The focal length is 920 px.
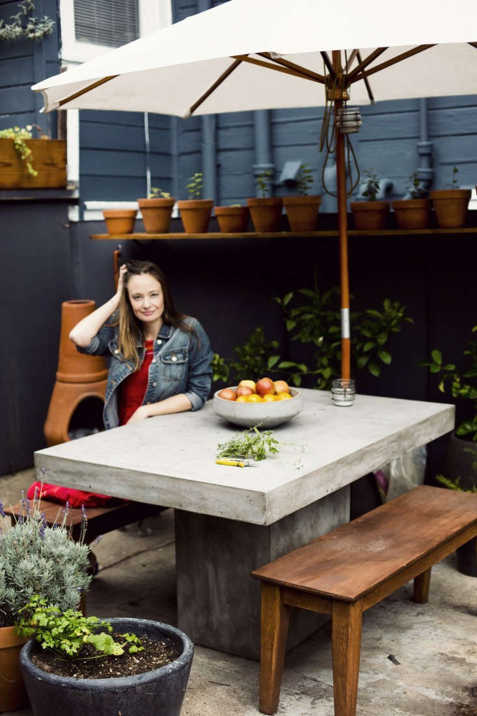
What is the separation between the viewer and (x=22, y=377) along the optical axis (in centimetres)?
600

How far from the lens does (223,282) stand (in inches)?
236

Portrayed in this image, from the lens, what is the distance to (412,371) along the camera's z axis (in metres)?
5.24

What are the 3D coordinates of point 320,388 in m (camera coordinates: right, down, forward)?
(0.45, 0.17, 5.05)

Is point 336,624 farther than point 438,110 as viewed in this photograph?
No

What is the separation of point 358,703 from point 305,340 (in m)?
2.42

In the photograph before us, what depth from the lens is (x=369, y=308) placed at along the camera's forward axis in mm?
5367

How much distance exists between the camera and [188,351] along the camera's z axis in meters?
4.25

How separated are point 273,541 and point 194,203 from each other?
9.50 feet

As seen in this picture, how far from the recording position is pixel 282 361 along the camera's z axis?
5.78 meters

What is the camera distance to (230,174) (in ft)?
21.9

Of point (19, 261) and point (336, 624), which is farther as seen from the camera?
point (19, 261)

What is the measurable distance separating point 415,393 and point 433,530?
6.37ft

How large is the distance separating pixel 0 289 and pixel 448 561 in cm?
319

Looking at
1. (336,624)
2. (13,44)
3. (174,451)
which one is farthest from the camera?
(13,44)

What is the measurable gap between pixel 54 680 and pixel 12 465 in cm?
356

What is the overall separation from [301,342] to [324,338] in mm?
225

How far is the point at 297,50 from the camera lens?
9.48 ft

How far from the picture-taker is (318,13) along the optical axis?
3088mm

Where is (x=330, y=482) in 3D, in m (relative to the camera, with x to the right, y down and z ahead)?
(0.32, 0.43, 3.17)

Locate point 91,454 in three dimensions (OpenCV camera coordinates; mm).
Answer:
(-530, 348, 3309)

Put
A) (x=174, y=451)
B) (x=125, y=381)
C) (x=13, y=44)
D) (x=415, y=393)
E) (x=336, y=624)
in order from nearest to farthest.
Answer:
(x=336, y=624), (x=174, y=451), (x=125, y=381), (x=415, y=393), (x=13, y=44)

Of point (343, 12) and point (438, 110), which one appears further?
point (438, 110)
